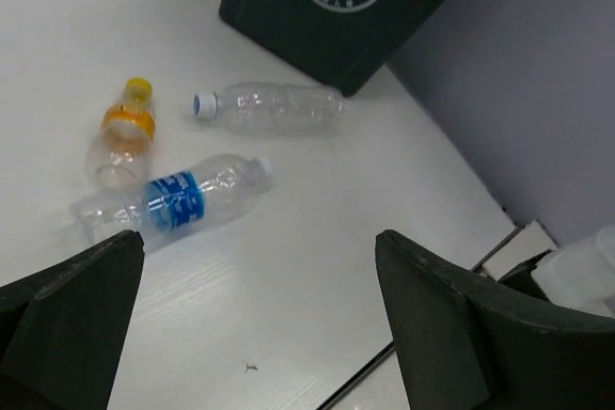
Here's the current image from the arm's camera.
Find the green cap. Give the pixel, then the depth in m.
No green cap visible
How far forward until the jaws are level with the blue label in m? Leave out the unit.
0.169
